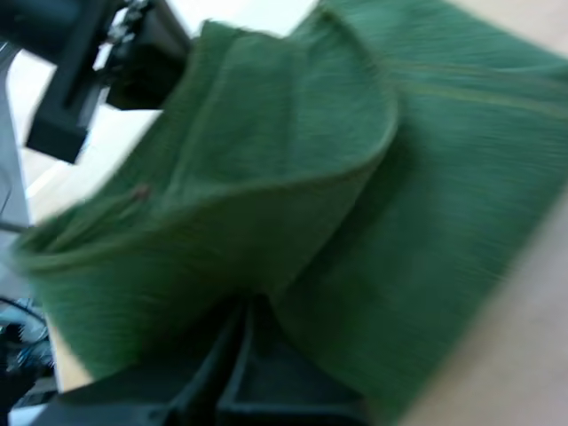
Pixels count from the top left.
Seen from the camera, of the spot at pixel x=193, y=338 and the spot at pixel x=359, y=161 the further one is the spot at pixel x=359, y=161.
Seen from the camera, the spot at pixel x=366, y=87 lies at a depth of 6.8 inches.
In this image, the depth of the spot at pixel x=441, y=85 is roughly 6.3 inches.
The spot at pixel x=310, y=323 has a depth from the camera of 5.9 inches.
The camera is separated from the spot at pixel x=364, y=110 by 6.5 inches.
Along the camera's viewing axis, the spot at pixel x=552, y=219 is 5.5 inches out.
